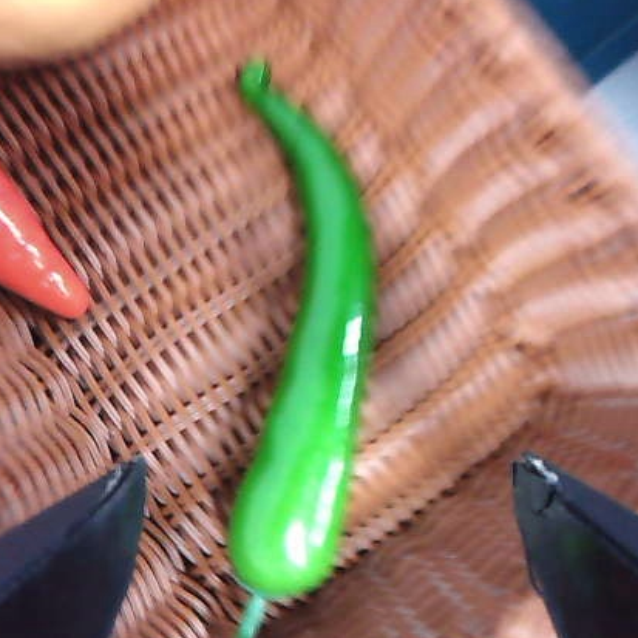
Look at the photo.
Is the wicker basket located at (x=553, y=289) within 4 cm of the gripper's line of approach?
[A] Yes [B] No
B

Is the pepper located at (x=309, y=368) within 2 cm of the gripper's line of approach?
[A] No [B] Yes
B

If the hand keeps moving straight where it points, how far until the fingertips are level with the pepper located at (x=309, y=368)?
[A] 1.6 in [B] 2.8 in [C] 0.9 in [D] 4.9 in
B

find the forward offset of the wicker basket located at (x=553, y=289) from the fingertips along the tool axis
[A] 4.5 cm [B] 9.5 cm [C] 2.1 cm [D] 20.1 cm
B

